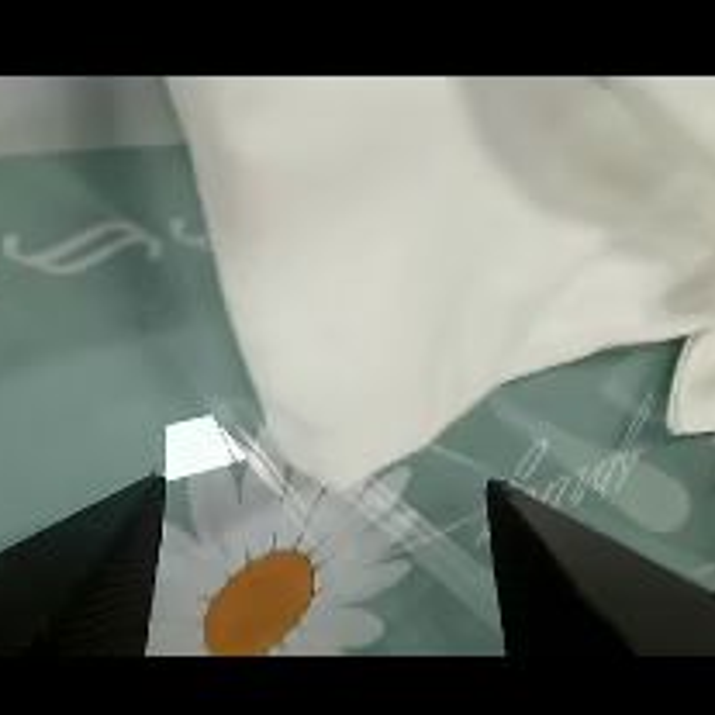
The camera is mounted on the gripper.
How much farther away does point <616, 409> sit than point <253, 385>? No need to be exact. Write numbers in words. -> four inches
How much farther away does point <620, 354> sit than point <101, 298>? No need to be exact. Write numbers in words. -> five inches
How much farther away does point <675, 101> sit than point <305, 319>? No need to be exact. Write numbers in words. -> three inches
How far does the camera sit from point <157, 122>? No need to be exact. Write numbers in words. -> seven inches
